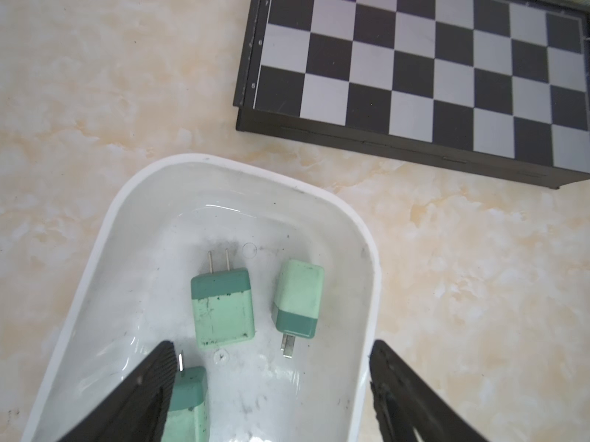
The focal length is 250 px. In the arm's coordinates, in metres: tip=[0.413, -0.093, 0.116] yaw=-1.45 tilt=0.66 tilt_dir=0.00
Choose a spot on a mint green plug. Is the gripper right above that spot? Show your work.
Mint green plug: pixel (187, 427)
Where the gripper would land: (262, 309)
Offset right in the picture ≈ -0.049 m
Offset up in the picture ≈ -0.062 m
Picture right, in the arm's axes = (cos(yaw), sin(yaw)) = (cos(-1.45), sin(-1.45)) = (0.121, -0.993)
Picture up, in the arm's axes = (-sin(yaw), cos(yaw)) = (0.993, 0.121)
Move = offset right × picture right + offset up × picture up = -0.049 × (0.121, -0.993) + (-0.062) × (0.993, 0.121) = (-0.067, 0.041) m
Goal = tip + move = (0.413, -0.093) + (-0.067, 0.041) = (0.346, -0.052) m
Distance to move = √((-0.067)² + 0.041²) = 0.079 m
Lined up (within 0.02 m)? 0.079 ≥ 0.02, so no
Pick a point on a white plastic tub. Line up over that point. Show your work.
White plastic tub: pixel (197, 204)
Where the gripper would land: (262, 309)
Offset right in the picture ≈ -0.054 m
Offset up in the picture ≈ 0.078 m
Picture right, in the arm's axes = (cos(yaw), sin(yaw)) = (cos(-1.45), sin(-1.45)) = (0.121, -0.993)
Picture up, in the arm's axes = (-sin(yaw), cos(yaw)) = (0.993, 0.121)
Move = offset right × picture right + offset up × picture up = -0.054 × (0.121, -0.993) + 0.078 × (0.993, 0.121) = (0.071, 0.063) m
Goal = tip + move = (0.413, -0.093) + (0.071, 0.063) = (0.484, -0.030) m
Distance to move = √(0.071² + 0.063²) = 0.095 m
Lined up before moving (within 0.02 m)? 0.095 ≥ 0.02, so no
